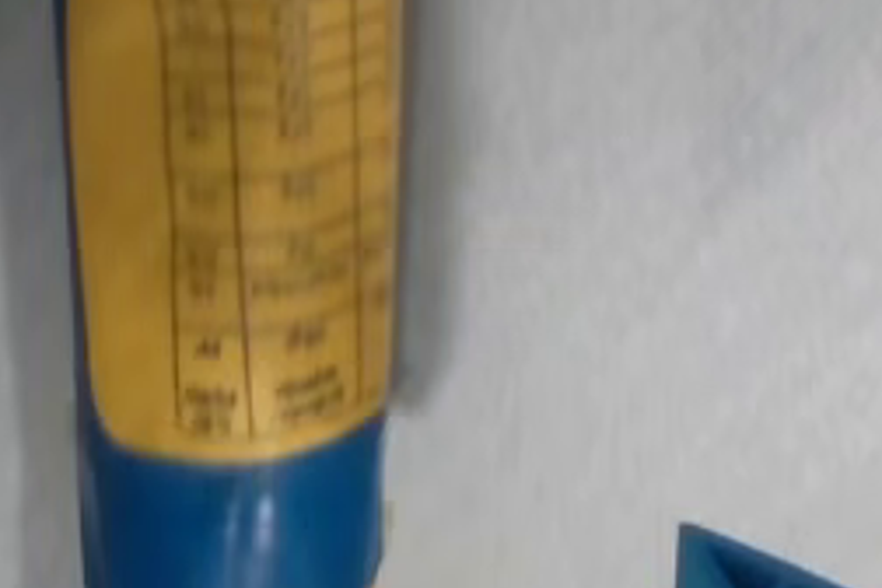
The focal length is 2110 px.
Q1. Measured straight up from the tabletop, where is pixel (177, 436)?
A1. It's 34 mm up.

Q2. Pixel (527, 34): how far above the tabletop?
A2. Its height is 0 mm.

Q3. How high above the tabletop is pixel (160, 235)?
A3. It's 34 mm up.

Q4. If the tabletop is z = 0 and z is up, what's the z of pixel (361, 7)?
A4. Its height is 35 mm.

